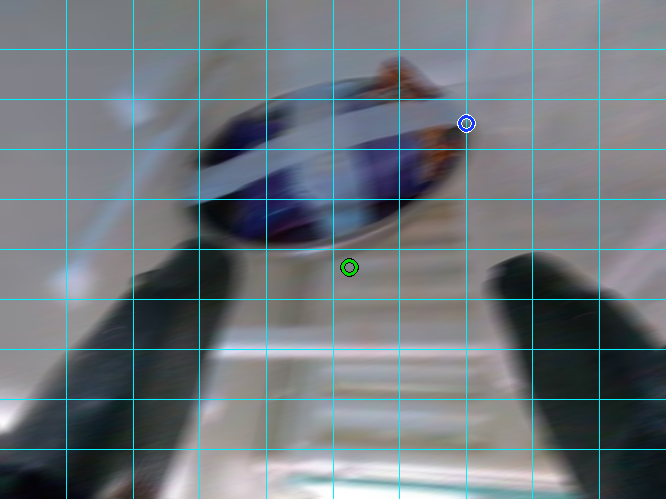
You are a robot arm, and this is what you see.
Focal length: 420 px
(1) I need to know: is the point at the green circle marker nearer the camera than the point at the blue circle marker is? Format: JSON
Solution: {"estimate": false}
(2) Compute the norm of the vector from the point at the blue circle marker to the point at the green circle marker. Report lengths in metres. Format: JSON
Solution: {"estimate_m": 0.199}
